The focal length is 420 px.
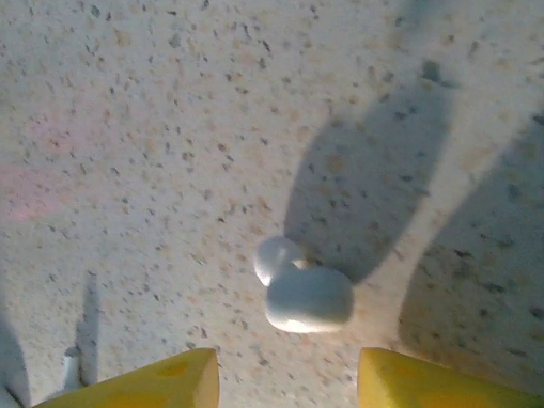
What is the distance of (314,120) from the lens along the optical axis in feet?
0.307

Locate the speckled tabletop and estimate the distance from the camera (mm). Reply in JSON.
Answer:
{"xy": [98, 114], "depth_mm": 147}

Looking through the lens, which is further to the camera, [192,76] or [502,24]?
[192,76]

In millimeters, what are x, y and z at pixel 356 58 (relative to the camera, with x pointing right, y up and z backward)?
(17, 29, -85)

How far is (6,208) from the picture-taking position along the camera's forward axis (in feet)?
0.709

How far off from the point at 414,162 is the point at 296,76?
33 mm

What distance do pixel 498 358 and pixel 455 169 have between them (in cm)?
3.7

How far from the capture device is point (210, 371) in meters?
0.085

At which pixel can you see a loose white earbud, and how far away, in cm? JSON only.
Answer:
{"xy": [302, 295], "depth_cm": 9.3}

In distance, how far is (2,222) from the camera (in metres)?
0.224

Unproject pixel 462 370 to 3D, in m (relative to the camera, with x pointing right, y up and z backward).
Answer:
(0.039, -0.034, -0.083)

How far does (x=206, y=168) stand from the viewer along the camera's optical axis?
0.118 metres

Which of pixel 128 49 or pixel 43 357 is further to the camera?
pixel 43 357

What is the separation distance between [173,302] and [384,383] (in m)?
0.087

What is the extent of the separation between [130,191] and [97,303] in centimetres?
6.1

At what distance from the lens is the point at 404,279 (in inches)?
3.42

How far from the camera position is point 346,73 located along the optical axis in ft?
0.284

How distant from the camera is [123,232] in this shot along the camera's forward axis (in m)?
0.151

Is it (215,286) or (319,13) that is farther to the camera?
(215,286)
